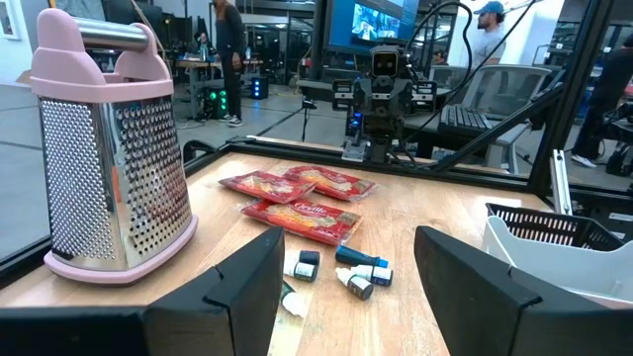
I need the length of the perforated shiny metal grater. Estimated 25.4 cm.
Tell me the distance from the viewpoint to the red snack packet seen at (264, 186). Estimated at 56.1 cm.
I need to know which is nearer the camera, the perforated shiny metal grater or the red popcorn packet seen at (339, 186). It looks like the perforated shiny metal grater is nearer.
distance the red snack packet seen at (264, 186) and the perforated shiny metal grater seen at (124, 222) The distance is about 26.9 cm.
